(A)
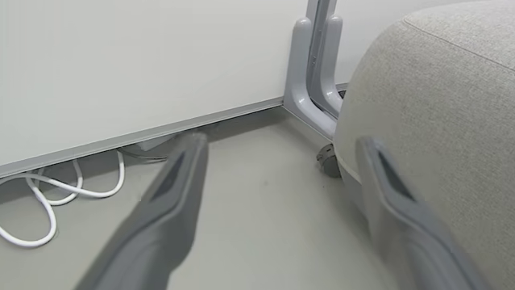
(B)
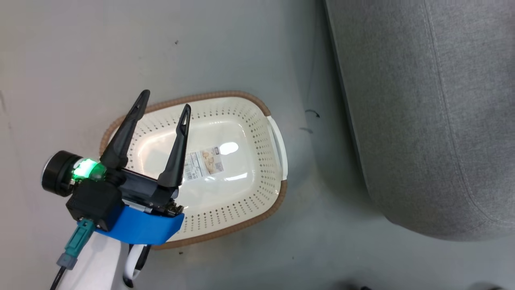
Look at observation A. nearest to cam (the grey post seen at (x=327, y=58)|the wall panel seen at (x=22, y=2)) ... the wall panel
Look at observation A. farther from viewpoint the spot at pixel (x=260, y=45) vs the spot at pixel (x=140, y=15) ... the spot at pixel (x=260, y=45)
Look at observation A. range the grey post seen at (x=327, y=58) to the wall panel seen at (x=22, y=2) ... 20.6 in
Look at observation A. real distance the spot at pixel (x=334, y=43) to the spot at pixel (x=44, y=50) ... 19.7 in
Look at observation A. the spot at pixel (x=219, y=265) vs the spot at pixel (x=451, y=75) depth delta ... 6.5 in
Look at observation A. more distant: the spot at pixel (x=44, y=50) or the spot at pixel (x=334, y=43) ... the spot at pixel (x=334, y=43)
